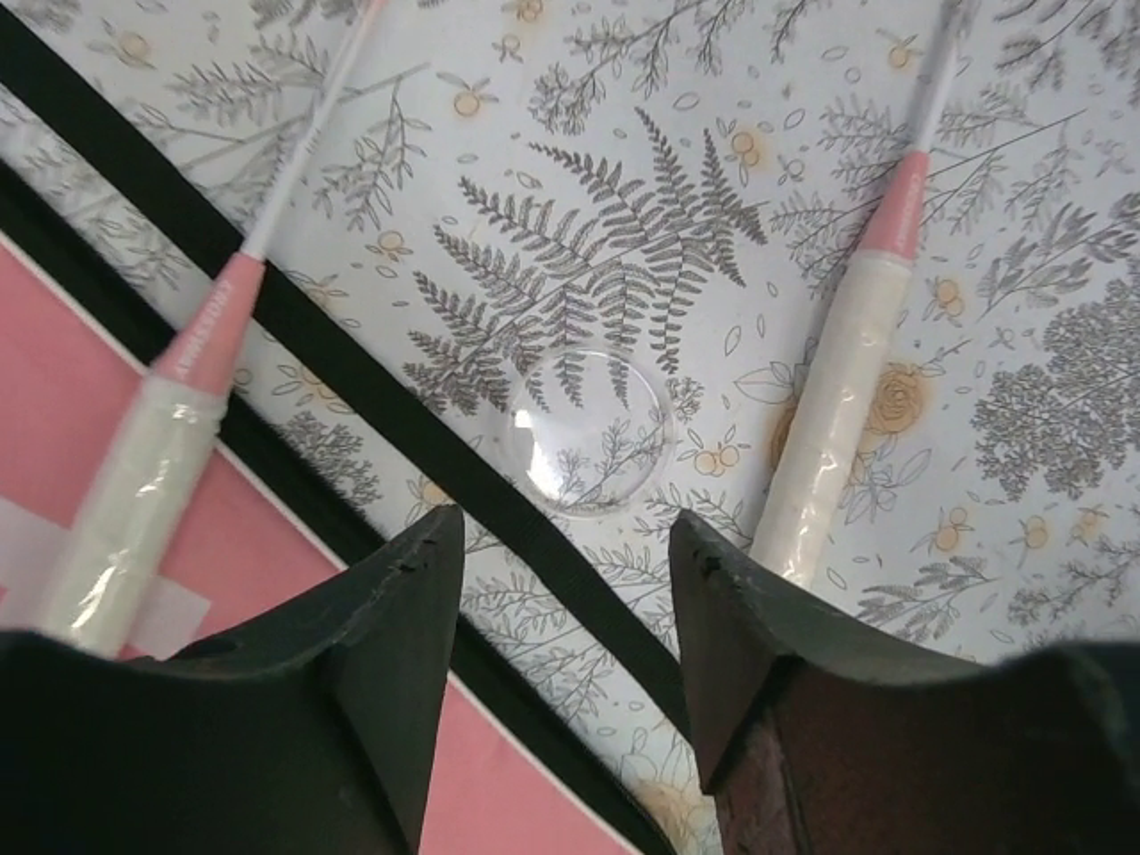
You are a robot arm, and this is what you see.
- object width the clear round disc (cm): 6.4
